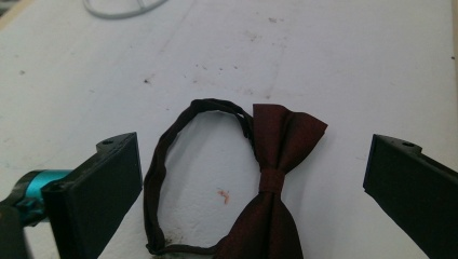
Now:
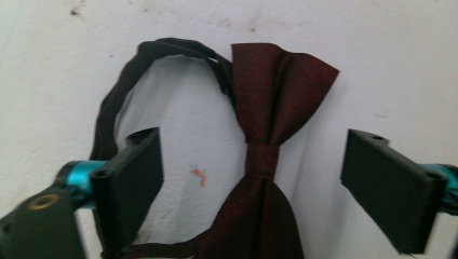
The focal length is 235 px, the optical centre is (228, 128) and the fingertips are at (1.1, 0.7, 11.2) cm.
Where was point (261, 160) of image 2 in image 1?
[271, 179]
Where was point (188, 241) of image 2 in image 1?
[211, 247]
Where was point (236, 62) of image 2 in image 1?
[255, 115]
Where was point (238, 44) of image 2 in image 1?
[257, 104]
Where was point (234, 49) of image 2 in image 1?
[255, 107]
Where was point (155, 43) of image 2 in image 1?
[202, 101]
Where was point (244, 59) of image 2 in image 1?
[261, 114]
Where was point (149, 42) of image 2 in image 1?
[198, 100]
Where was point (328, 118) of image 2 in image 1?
[321, 158]
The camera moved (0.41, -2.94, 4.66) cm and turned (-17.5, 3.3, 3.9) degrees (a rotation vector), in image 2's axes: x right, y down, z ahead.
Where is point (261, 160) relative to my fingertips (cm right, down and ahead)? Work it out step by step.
Match in image 1: (271, 179)
Lens distortion: small
Corrected for the turn = (271, 179) rotated by (17.5, -3.3, -3.9) degrees = (257, 104)
Disparity in y = 104 − 160 = -56 px
Pixels from centre = 104 − 128 = -24 px
Depth = (focal length × move down − pixels from centre × move ahead) / disparity = (235 × (-2.94) − (-24) × 4.66) / (-56) = (-690.9 − (-111.84)) / (-56) = -579.06 / (-56) = 10.3 cm
Right of the camera = (x − centre x) × depth / focal length = (261 − 228) × 10.3 / 235 = 1.4 cm
Down from the camera = (y − centre y) × depth / focal length = (160 − 128) × 10.3 / 235 = 1.4 cm
From the fingertips = (right, down, depth) − fingertips = (1.4, 1.4, 10.3) − (1.1, 0.7, 11.2) = (0.3, 0.7, -0.9) cm
If I closed now, would that point be between the fingertips? yes
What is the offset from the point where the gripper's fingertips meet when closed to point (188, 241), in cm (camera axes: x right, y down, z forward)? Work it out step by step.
Match in image 1: (211, 247)
Lens distortion: small
Corrected for the turn = (211, 247) rotated by (17.5, -3.3, -3.9) degrees = (205, 168)
Disparity in y = 168 − 241 = -73 px
Pixels from centre = 168 − 128 = 40 px
Depth = (focal length × move down − pixels from centre × move ahead) / disparity = (235 × (-2.94) − 40 × 4.66) / (-73) = (-690.9 − 186.4) / (-73) = -877.3 / (-73) = 12.0 cm
Right of the camera = (x − centre x) × depth / focal length = (188 − 228) × 12.0 / 235 = -2.0 cm
Down from the camera = (y − centre y) × depth / focal length = (241 − 128) × 12.0 / 235 = 5.8 cm
From the fingertips = (right, down, depth) − fingertips = (-2.0, 5.8, 12.0) − (1.1, 0.7, 11.2) = (-3.1, 5.1, 0.8) cm
If I closed now, would that point be between the fingertips? no
